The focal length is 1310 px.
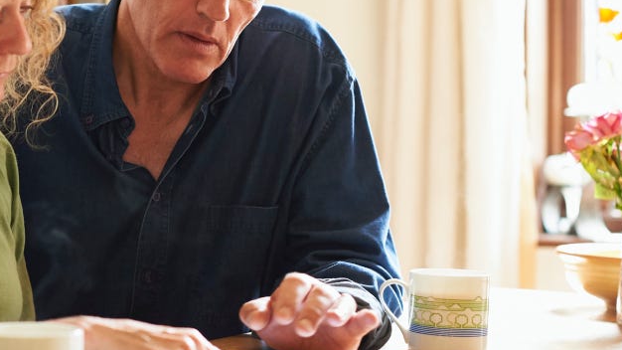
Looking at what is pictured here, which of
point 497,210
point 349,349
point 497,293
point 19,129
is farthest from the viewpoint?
point 497,210

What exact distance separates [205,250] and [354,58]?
2061mm

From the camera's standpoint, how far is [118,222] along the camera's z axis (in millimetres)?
1825

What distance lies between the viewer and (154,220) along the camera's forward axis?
1828mm

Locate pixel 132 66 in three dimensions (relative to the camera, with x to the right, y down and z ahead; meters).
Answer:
(-0.26, -0.16, 1.92)

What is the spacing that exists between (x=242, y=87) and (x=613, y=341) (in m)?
0.62

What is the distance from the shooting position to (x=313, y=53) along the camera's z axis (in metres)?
1.96

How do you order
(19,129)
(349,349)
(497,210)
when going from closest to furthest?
(349,349) → (19,129) → (497,210)

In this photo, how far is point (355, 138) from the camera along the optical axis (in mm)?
1908

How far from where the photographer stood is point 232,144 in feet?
6.13

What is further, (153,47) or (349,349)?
(153,47)

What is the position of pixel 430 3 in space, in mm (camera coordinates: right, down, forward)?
(335, -481, 3684)

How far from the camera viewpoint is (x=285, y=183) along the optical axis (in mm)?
1873

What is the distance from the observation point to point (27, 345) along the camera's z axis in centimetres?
99

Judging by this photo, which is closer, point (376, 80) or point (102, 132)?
point (102, 132)

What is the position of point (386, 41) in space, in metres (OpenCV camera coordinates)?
(0.21, -0.38, 3.72)

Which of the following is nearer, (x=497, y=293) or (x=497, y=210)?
(x=497, y=293)

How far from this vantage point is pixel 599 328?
1.84 metres

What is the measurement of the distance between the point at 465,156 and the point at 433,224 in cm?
21

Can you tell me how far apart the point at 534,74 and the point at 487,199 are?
428 millimetres

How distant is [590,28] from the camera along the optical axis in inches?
154

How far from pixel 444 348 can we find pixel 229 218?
0.43m

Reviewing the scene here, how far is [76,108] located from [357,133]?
0.41 meters
